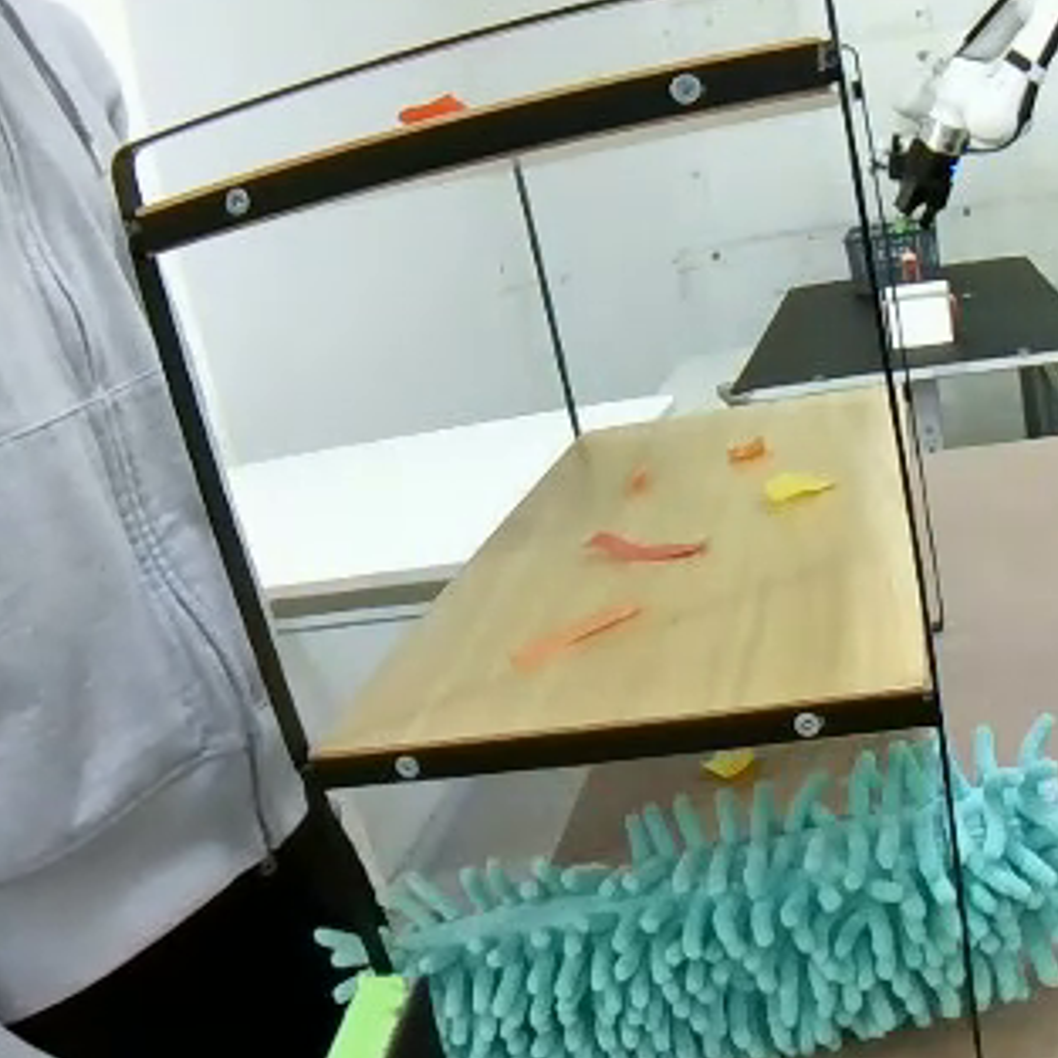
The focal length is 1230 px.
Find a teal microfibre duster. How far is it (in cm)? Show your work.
Position in the image: (765, 934)
Opposite edges: (816, 774), (883, 1032)
Apparent size = sqrt((883 - 816)**2 + (1032 - 774)**2) = 267 px
Physical size ~ 9.6 cm
Depth = focal length * physical size / apparent size = 1230 * 9.6 / 267 = 44.2 cm
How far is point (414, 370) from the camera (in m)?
2.667
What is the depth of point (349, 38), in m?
2.531
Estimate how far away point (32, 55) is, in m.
0.541
